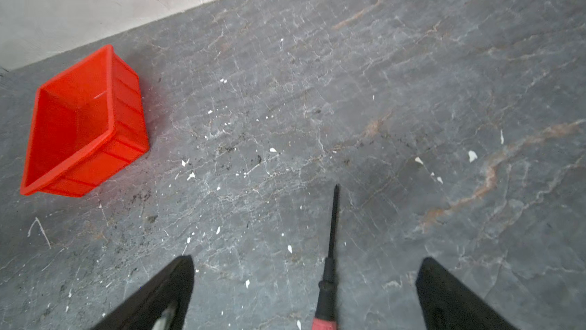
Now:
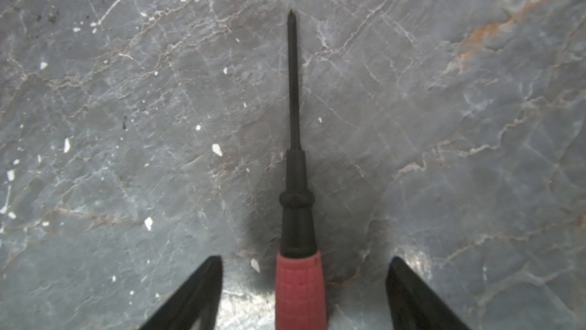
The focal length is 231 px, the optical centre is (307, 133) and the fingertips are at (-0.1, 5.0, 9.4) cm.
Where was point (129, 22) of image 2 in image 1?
[261, 175]
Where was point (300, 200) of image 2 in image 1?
[328, 287]
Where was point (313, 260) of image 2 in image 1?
[331, 324]
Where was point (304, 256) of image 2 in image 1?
[326, 320]
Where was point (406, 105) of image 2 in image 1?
[392, 245]
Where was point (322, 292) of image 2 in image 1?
out of view
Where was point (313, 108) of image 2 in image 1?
[342, 236]
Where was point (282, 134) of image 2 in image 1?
[324, 247]
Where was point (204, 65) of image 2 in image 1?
[291, 202]
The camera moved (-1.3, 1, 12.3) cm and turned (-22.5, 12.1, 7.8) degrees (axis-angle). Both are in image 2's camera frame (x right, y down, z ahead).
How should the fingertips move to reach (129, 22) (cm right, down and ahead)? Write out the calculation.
Match in image 1: (261, 175)
Lens distortion: small
With the camera's turn undone = (261, 175) rotated by (22.5, -12.1, -7.8) degrees = (207, 93)
Disparity in x = 207 − 129 = 78 px
Pixels from centre = 207 − 307 = -100 px
Depth = (focal length × move right − pixels from centre × move ahead) / disparity = (231 × (-1.3) − (-100) × 12.3) / 78 = (-300.3 − (-1230)) / 78 = 929.7 / 78 = 11.9 cm
Right of the camera ≈ -9.2 cm
Down from the camera ≈ -5.4 cm
From the fingertips = (right, down, depth) − fingertips = (-9.2, -5.4, 11.9) − (-0.1, 5.0, 9.4) = (-9.1, -10.4, 2.5) cm
Between the fingers? no
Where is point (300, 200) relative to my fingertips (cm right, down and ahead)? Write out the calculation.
Match in image 1: (328, 287)
Lens distortion: small, but non-square pixels can throw off triangulation
Depth ≈ 10.1 cm
Right of the camera ≈ -0.3 cm
Down from the camera ≈ 2.7 cm
From the fingertips = (right, down, depth) − fingertips = (-0.3, 2.7, 10.1) − (-0.1, 5.0, 9.4) = (-0.2, -2.3, 0.7) cm
Between the fingers? no
